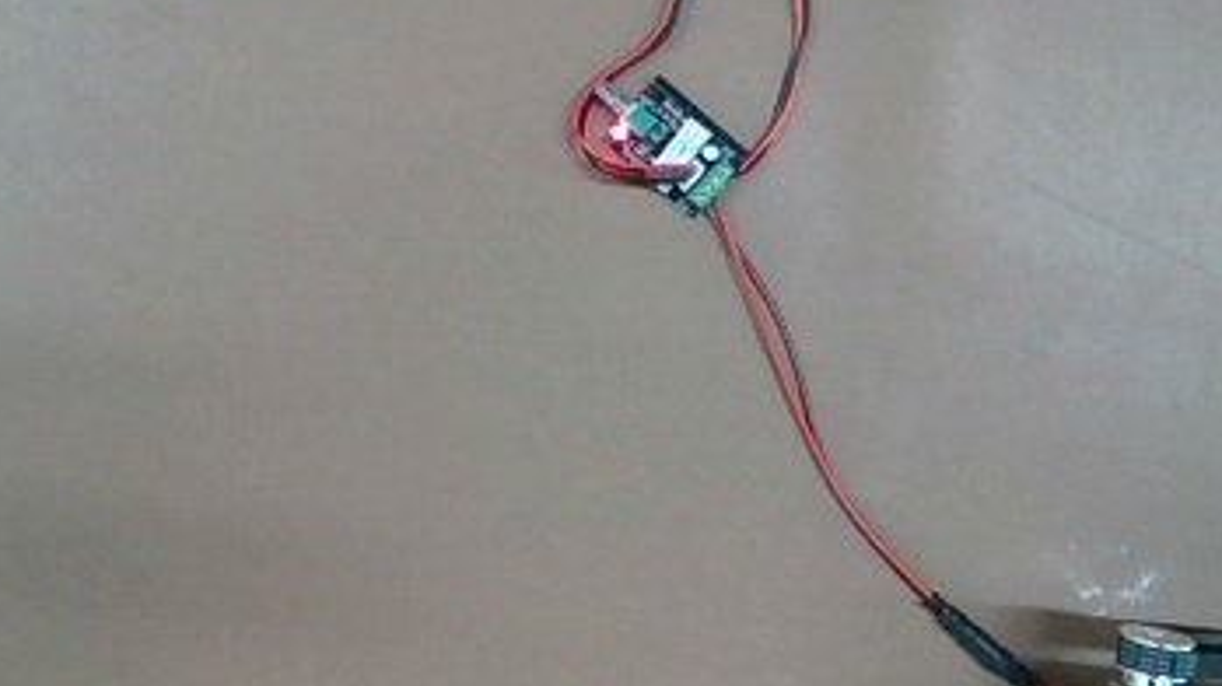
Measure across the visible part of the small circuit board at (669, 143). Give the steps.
True size ≈ 4.8 cm
Endpoints: (630, 110), (721, 187)
Size in pixels = √((721 − 630)² + (187 − 110)²) = 119 px
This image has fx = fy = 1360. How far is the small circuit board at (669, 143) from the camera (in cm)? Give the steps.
Depth = focal length × true size ÷ size in pixels = 1360 × 4.8 ÷ 119 = 54.9 cm
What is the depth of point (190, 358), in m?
0.56
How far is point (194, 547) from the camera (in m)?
0.57
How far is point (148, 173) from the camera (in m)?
0.55
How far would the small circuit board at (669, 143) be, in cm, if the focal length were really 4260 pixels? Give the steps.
Depth = focal length × true size ÷ size in pixels = 4260 × 4.8 ÷ 119 = 171.8 cm
